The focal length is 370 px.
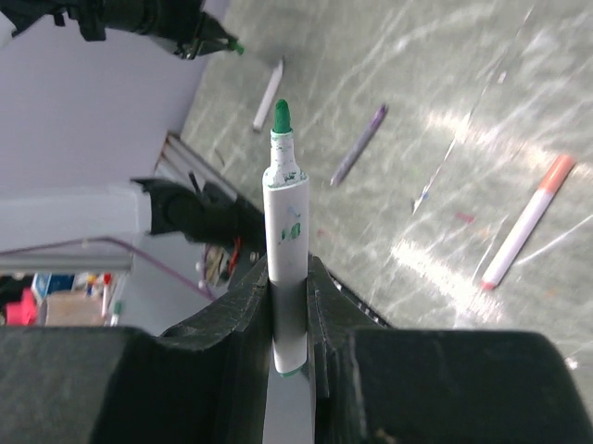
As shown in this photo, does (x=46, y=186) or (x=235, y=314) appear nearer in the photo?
(x=235, y=314)

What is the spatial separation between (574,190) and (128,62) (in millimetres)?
663

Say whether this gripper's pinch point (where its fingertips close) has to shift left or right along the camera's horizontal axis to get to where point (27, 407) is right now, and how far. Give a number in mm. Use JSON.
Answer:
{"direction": "left", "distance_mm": 18}

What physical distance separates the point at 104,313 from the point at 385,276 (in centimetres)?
74.4

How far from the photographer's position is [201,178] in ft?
2.089

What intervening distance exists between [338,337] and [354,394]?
4.0 centimetres

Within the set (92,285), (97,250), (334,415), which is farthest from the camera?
(92,285)

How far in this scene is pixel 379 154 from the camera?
1.320 ft

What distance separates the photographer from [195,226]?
0.472 metres

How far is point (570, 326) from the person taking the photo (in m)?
0.273

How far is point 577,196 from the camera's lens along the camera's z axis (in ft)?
0.915

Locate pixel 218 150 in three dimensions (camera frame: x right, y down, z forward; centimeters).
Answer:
(-14.4, -11.8, 61.4)

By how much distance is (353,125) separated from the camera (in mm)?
431

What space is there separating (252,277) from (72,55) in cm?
63.4

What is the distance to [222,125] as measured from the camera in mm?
613

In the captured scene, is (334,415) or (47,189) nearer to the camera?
(334,415)

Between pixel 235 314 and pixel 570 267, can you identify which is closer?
pixel 235 314

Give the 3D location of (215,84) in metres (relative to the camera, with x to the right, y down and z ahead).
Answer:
(-0.156, -0.241, 0.643)

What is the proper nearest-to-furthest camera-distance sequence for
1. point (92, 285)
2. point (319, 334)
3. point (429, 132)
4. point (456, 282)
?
1. point (319, 334)
2. point (456, 282)
3. point (429, 132)
4. point (92, 285)

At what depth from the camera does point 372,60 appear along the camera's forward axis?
42.2 centimetres

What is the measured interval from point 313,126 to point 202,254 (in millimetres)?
290

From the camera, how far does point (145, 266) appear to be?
2.439ft

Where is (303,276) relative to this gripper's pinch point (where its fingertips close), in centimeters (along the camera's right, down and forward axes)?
(0.5, 0.0, -3.1)

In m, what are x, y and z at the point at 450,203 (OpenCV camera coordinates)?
(0.140, -0.015, 0.344)

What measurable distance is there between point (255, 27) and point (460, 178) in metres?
0.429

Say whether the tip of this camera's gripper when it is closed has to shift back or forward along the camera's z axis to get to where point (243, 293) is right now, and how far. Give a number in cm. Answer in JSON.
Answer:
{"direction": "back", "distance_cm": 4.9}

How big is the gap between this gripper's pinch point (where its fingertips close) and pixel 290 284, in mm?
32
